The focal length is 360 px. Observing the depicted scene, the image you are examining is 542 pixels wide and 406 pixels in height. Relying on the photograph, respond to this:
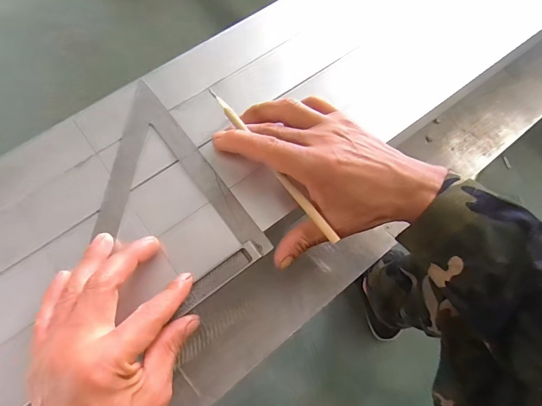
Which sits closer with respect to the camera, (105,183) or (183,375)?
(105,183)

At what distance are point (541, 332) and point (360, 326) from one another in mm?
540

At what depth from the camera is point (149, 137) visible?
336 millimetres

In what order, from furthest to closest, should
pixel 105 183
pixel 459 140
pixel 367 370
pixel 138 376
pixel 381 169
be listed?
1. pixel 367 370
2. pixel 459 140
3. pixel 105 183
4. pixel 381 169
5. pixel 138 376

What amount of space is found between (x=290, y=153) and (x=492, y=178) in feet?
2.958

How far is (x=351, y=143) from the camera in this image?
0.287 m

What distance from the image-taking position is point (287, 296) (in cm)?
38.9

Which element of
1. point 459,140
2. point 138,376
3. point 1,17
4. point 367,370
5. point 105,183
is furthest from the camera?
point 1,17

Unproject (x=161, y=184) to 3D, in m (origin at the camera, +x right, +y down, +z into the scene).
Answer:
(-0.098, -0.016, 0.323)

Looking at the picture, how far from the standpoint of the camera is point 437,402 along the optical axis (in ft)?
1.453

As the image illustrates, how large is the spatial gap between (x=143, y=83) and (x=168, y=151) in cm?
8.1

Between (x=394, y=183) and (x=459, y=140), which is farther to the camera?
(x=459, y=140)

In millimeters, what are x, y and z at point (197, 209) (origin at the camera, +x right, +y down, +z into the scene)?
(-65, 6, 317)

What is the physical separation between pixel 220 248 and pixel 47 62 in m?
0.993

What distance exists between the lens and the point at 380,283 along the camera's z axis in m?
0.662

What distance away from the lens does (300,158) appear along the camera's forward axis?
277 millimetres

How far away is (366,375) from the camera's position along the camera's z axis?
0.764 meters

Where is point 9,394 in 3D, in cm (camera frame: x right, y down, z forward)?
(-19.2, 14.1, 26.5)

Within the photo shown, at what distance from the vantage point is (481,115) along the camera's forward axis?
0.471 m

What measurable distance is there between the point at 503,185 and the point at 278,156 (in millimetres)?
907

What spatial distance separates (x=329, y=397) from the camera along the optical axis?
29.44 inches

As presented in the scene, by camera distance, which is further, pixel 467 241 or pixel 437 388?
pixel 437 388

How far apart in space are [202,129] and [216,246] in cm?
11.3
